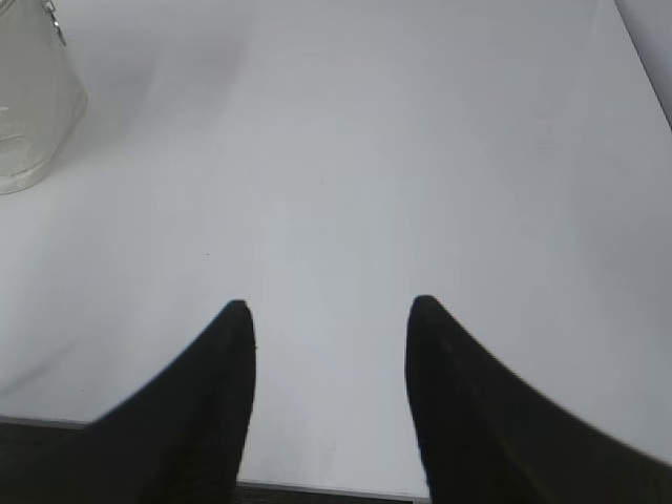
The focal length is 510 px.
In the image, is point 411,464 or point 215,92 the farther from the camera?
point 215,92

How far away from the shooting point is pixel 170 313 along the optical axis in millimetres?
306

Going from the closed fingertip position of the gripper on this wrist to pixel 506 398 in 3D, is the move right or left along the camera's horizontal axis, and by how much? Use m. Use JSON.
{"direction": "right", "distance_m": 0.026}

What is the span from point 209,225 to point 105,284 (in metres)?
0.072

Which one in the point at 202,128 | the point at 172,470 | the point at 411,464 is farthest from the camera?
the point at 202,128

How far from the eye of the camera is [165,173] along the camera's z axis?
365 mm

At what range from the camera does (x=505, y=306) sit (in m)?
0.318

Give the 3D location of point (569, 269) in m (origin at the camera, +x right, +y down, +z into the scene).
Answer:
(0.149, 0.023, 0.333)

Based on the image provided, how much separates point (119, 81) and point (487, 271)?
1.048 ft

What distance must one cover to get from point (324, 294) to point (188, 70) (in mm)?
232

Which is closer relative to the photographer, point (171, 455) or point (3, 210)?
point (171, 455)

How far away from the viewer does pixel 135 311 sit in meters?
0.307

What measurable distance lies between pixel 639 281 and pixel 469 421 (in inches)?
12.14

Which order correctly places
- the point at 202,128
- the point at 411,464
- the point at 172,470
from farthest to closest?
the point at 202,128 > the point at 411,464 > the point at 172,470

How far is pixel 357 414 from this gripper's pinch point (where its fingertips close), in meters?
0.175

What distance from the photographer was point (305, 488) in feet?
0.845

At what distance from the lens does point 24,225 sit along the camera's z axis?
0.338 m

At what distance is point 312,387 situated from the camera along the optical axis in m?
0.286

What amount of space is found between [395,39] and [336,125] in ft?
0.385

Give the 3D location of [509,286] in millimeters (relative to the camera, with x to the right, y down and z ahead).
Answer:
(108, 34, 325)

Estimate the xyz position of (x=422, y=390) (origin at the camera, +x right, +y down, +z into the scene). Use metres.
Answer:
(0.017, 0.032, 0.105)

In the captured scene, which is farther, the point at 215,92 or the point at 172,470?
the point at 215,92

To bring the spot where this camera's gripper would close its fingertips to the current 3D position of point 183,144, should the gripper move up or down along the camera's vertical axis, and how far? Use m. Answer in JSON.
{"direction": "up", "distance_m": 0.091}

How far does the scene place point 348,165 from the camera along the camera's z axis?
0.374m

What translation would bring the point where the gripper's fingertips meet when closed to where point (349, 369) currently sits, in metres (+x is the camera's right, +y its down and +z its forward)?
(0.007, 0.052, 0.172)

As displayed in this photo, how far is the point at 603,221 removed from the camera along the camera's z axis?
1.163 feet

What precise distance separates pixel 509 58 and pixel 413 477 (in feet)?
1.134
